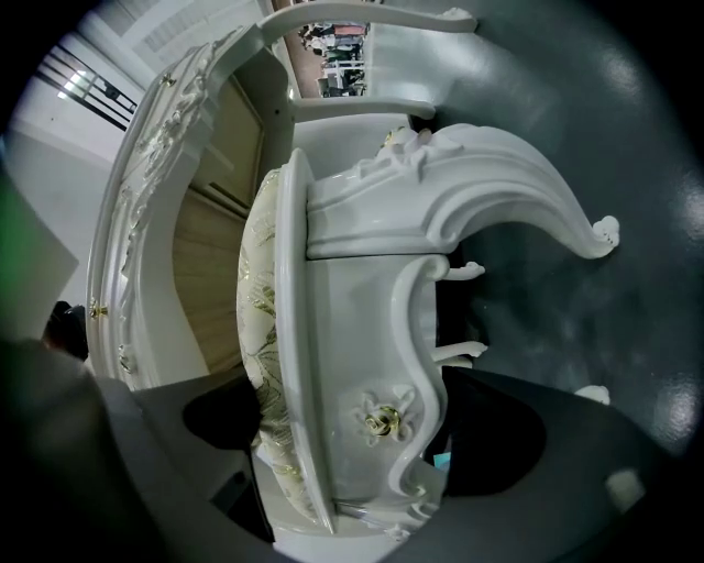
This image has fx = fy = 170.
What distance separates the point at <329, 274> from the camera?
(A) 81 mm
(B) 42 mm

A

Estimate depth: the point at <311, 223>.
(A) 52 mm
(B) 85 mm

B

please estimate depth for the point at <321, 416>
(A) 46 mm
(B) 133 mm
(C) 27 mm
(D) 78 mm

D

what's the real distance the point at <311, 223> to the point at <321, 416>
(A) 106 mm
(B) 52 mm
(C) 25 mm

A

